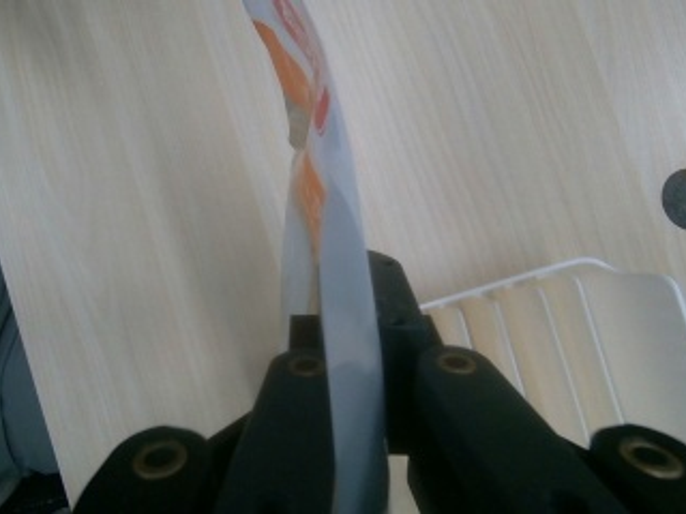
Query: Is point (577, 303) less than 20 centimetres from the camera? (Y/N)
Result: N
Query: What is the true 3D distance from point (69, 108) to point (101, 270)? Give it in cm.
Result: Straight line: 12.5 centimetres.
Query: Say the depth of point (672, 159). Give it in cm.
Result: That's 38.1 centimetres.
